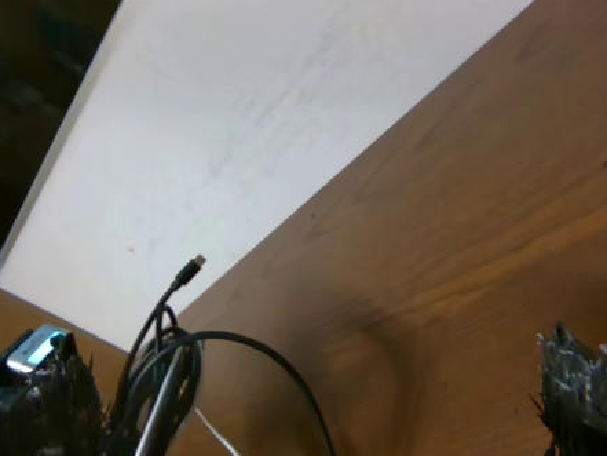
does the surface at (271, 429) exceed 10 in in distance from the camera Yep
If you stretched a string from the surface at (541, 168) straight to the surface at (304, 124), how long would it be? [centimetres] 36.1 cm
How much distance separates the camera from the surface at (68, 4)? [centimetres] 64.8 cm
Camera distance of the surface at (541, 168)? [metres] 0.326 m
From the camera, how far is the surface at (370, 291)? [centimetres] 41.7 cm
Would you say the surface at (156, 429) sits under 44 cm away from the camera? Yep
